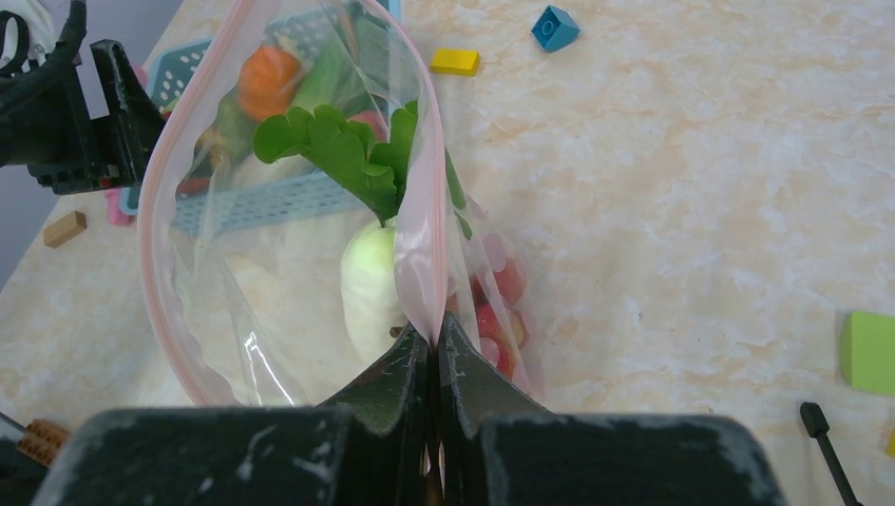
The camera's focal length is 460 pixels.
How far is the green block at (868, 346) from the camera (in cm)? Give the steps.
Physical span ≈ 5.3 cm
Endpoints: (868, 313), (868, 391)
Span in the image = 391 − 313 = 78 px
Distance from the camera = focal length × physical span / span in the image = 460 × 5.3 / 78 = 31.3 cm
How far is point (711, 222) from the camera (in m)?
0.380
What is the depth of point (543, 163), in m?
0.439
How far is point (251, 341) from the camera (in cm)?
44.6
